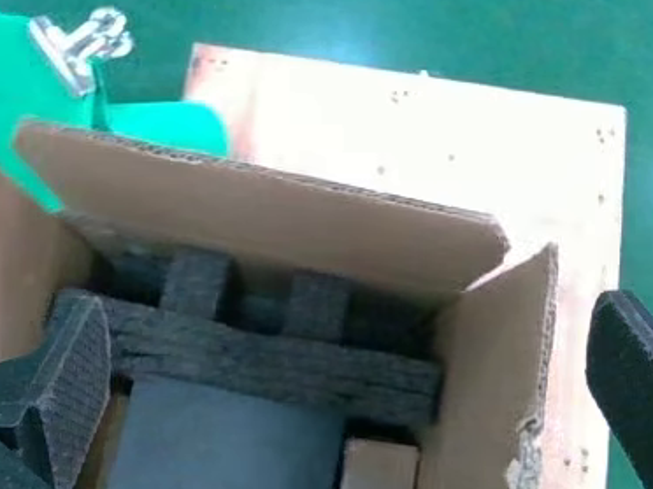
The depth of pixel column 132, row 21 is 52.0 centimetres.
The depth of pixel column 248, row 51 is 50.5 centimetres.
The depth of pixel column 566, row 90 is 52.4 centimetres.
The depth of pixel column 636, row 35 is 53.4 centimetres.
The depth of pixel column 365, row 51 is 52.4 centimetres.
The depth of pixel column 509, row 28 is 53.1 centimetres.
